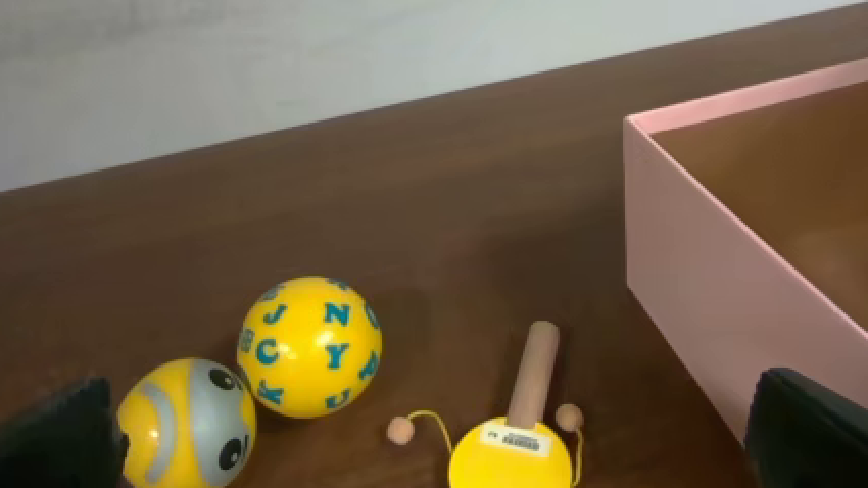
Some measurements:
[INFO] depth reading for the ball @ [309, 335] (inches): 11.1
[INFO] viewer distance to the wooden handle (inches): 12.3
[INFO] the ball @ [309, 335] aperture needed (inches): 2.4
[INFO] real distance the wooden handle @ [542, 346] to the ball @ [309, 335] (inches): 4.3
